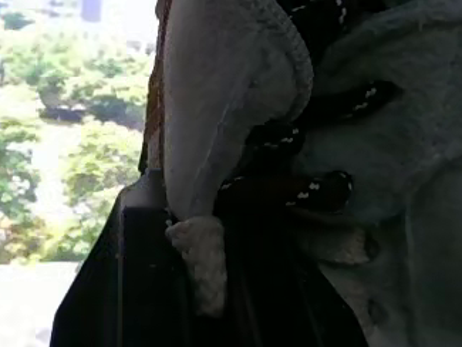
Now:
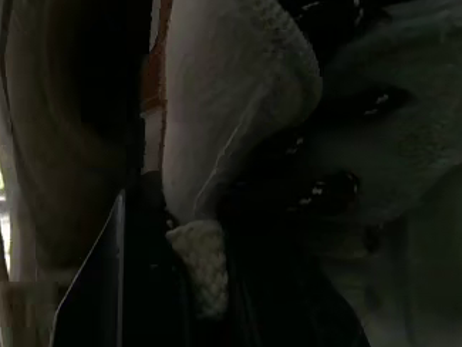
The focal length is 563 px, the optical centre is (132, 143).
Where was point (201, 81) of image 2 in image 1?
moved
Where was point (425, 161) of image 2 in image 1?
on the gripper
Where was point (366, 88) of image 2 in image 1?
on the gripper
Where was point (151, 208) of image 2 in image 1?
on the gripper
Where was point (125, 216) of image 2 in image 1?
on the gripper
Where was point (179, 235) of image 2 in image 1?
on the gripper
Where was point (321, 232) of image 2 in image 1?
on the gripper
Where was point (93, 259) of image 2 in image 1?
on the gripper
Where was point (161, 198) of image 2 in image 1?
on the gripper
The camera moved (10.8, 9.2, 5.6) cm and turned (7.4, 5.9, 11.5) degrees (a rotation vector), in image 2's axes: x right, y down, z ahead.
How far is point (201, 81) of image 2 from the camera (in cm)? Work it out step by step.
In image 1: it moved, so can't triangulate
Depth ~ 6.8 cm
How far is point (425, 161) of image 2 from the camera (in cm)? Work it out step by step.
In image 1: it moves with the camera, so can't triangulate
Depth ~ 7.5 cm
